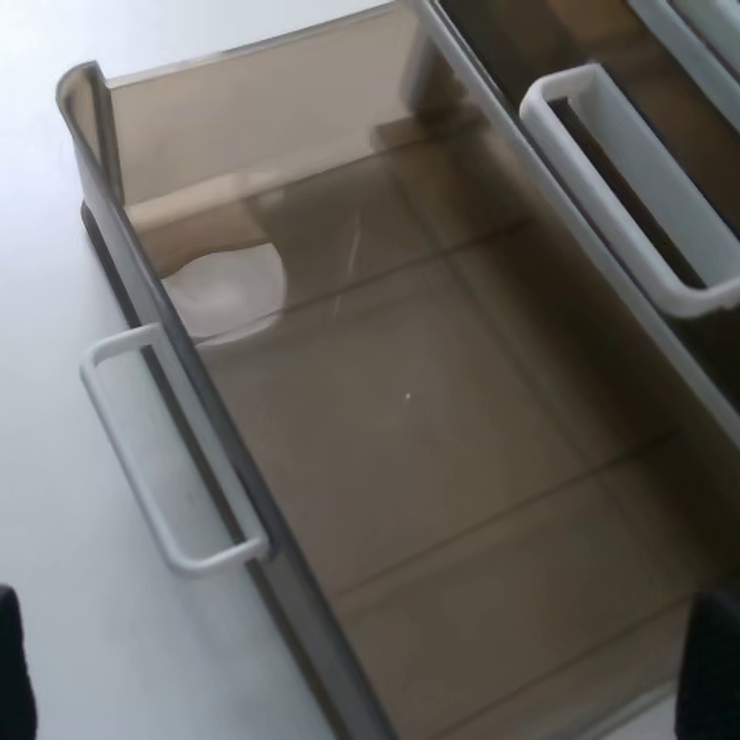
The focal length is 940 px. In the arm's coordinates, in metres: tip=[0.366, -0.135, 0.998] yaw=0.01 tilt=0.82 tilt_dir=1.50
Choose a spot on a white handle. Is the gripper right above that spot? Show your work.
White handle: at (640, 158)
Going straight down, the gripper lands at: (243, 730)
Offset right in the image ≈ 0.126 m
Offset up in the image ≈ 0.179 m
Image right, in the arm's axes = (cos(yaw), sin(yaw)) = (cos(0.01), sin(0.01)) = (1.000, 0.010)
Image up, in the arm's axes = (-sin(yaw), cos(yaw)) = (-0.010, 1.000)
Move = offset right * image right + offset up * image up = 0.126 * (1.000, 0.010) + 0.179 * (-0.010, 1.000) = (0.124, 0.180) m
Target = tip + move = (0.366, -0.135) + (0.124, 0.180) = (0.490, 0.045) m
Distance to move = sqrt(0.124^2 + 0.180^2) = 0.219 m
Lined up (within 0.02 m)? 0.219 >= 0.02, so no
